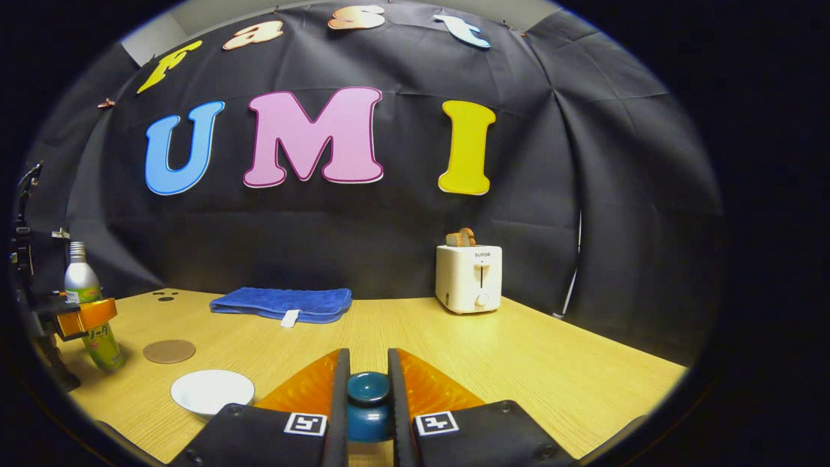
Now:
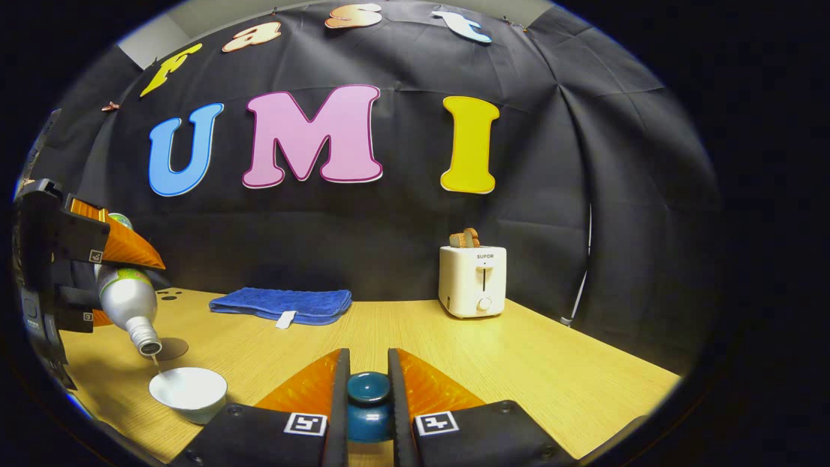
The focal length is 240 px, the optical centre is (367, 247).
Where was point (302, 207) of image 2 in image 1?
[303, 207]
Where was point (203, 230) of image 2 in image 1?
[201, 229]
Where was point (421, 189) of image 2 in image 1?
[419, 190]
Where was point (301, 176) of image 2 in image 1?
[303, 176]
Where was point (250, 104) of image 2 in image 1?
[252, 103]
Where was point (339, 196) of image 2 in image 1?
[340, 196]
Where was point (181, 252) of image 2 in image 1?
[178, 252]
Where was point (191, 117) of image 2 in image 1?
[191, 115]
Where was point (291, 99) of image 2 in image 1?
[293, 99]
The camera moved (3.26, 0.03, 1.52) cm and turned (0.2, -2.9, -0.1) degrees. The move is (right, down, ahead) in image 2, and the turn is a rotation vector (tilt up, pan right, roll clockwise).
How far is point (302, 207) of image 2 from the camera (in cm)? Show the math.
Same point in image 1: (303, 207)
Lens distortion: small
Without the rotation = (303, 207) rotated by (-0.2, 2.9, 0.1) degrees = (316, 208)
Disparity in x = 316 - 302 = 14 px
Pixels from centre = 316 - 367 = -51 px
Depth = (focal length * move right - pixels from centre * move ahead) / disparity = (240 * 3.26 - (-51) * 1.52) / 14 = (782.4 - (-77.52)) / 14 = 859.92 / 14 = 61.4 cm
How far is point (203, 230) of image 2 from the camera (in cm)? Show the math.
Same point in image 1: (201, 229)
Lens distortion: too large to triangulate
Estimated depth: about 61.1 cm
